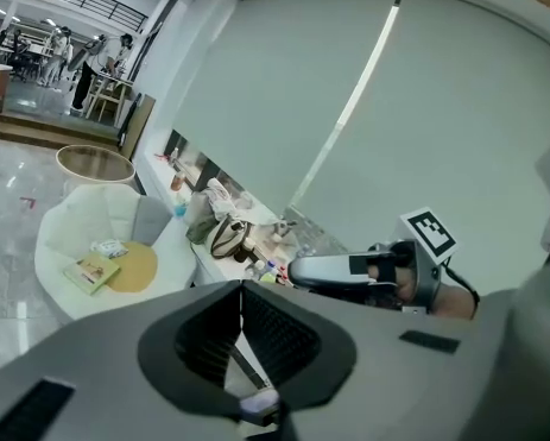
> Is it pixel x=276, y=260 or pixel x=375, y=86 that's farther from the camera? Use a full sentence.
Of pixel x=276, y=260 and pixel x=375, y=86, the one farther from the camera is pixel x=276, y=260.
> Depth of pixel x=92, y=90 from the viewer, in meters? Tell me briefly.
Looking through the camera, pixel x=92, y=90 is about 1.42 meters away.
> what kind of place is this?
It looks like an indoor office or lab space with a lounge chair beside a covered window.
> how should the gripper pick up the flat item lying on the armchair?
pinch it by an edge and lift gently
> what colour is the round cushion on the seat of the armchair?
mustard yellow
> Say which is nearer to the lens: the spot seen at x=93, y=273 or pixel x=292, y=258. Use a full sentence.
Comparing the spot seen at x=93, y=273 and pixel x=292, y=258, the smaller distance from the camera belongs to the spot seen at x=93, y=273.
